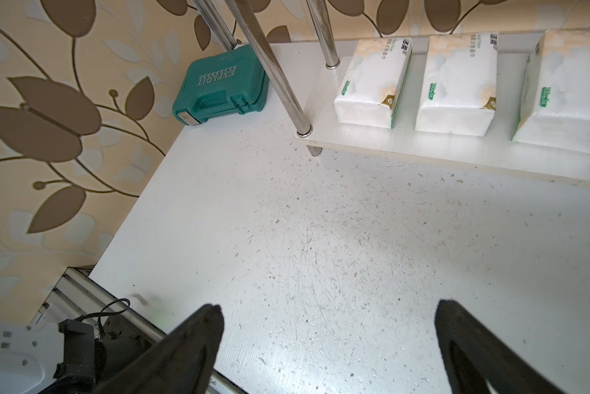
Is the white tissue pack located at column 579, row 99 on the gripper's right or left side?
right
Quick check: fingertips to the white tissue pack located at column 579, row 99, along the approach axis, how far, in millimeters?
195mm
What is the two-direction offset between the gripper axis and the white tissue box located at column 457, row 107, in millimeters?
right: 167mm, then up: 49mm
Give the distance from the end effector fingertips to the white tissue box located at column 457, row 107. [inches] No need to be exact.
12in
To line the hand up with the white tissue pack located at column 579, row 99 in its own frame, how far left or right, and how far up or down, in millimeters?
right: 274mm, then up: 63mm
